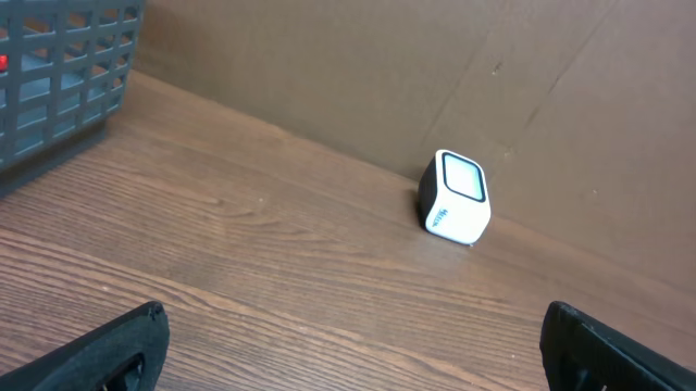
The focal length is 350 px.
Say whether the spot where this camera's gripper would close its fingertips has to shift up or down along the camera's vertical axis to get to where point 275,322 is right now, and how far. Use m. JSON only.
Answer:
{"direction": "down", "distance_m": 0.068}

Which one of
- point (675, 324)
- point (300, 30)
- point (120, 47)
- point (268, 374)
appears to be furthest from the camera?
point (675, 324)

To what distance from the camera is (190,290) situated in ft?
0.915

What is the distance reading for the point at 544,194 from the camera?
2.178 ft

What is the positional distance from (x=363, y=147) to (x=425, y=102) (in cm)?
13.0

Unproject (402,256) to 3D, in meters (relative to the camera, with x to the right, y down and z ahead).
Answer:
(0.067, 0.074, 0.437)

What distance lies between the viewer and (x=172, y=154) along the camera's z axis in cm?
41.8

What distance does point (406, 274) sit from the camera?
0.409m

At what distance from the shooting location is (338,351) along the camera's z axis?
11.32 inches

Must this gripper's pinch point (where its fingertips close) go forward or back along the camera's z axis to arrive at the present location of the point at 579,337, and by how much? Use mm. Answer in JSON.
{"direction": "back", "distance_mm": 19}

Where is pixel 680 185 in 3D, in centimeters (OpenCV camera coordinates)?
(61.0, -2.1, 64.3)

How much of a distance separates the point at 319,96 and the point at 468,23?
255mm

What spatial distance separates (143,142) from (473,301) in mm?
434

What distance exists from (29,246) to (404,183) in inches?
19.55

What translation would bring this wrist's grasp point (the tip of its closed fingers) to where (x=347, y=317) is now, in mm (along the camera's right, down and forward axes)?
(0, 76, 225)

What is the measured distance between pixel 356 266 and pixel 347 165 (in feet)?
0.792

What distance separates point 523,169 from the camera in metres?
0.640

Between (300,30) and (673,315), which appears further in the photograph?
(673,315)

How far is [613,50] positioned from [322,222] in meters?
0.517

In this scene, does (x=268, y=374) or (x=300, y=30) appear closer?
(x=268, y=374)

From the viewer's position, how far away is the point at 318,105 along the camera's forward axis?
59.9 cm

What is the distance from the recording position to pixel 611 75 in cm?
55.3

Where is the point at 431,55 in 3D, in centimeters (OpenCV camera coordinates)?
(12.9, -22.1, 55.1)

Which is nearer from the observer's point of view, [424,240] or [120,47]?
[120,47]

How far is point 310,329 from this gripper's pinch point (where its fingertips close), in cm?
21.6

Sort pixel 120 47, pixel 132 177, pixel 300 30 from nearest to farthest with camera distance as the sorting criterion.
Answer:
1. pixel 120 47
2. pixel 132 177
3. pixel 300 30

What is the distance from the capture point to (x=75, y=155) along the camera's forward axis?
1.147 feet
